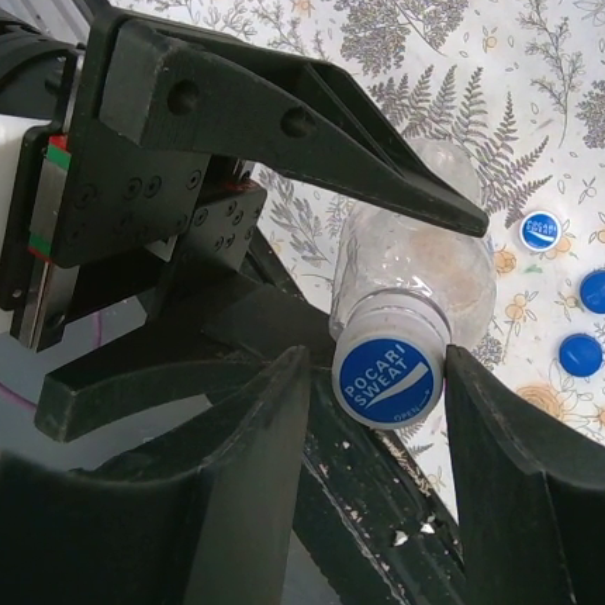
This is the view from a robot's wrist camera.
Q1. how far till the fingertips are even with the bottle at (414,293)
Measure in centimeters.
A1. Approximately 2.0 cm.

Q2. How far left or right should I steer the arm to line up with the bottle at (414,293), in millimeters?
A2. 11 mm right to line up with the bottle at (414,293).

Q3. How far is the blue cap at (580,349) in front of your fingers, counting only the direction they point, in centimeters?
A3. About 13.9 cm, forward only.

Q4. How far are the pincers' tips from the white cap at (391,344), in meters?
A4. Close to 0.011 m.

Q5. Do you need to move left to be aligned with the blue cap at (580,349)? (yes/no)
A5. no

